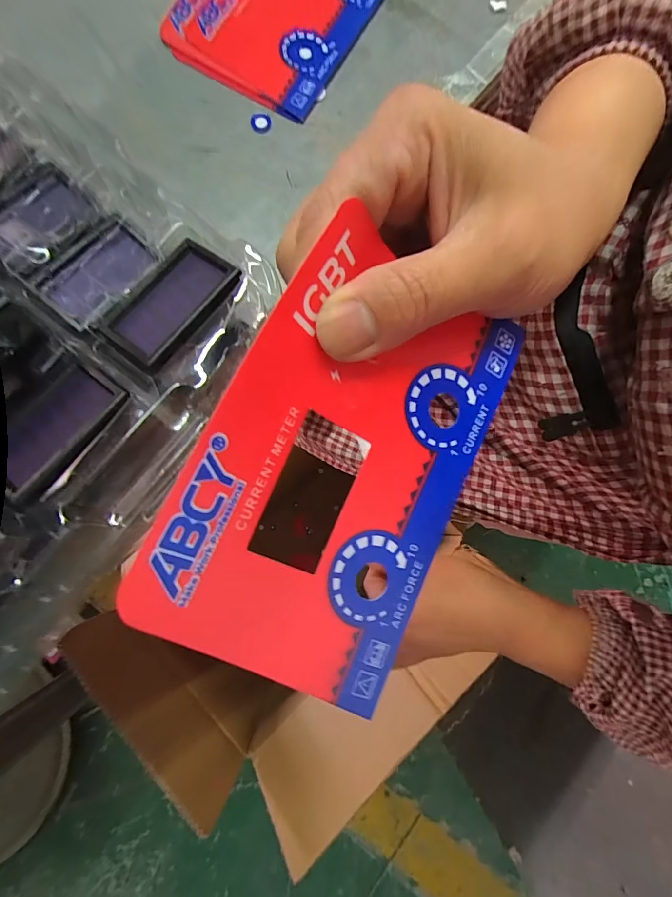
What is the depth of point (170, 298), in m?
0.125
